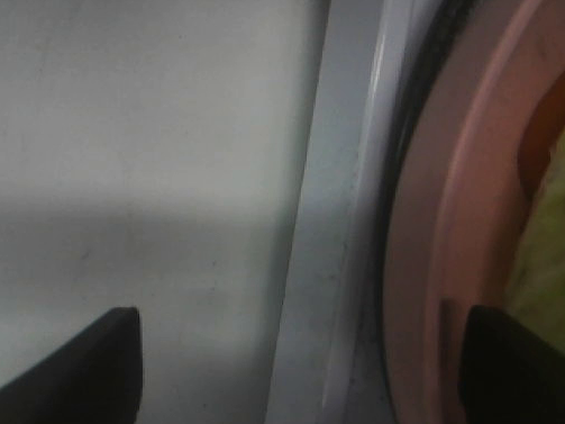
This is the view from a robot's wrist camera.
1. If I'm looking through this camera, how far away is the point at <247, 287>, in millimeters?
186 mm.
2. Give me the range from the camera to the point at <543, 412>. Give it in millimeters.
87 mm.
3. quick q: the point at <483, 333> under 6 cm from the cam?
No.
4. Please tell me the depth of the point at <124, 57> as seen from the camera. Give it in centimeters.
16 cm.
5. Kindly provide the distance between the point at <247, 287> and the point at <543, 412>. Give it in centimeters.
11 cm.
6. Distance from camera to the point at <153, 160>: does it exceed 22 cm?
No.
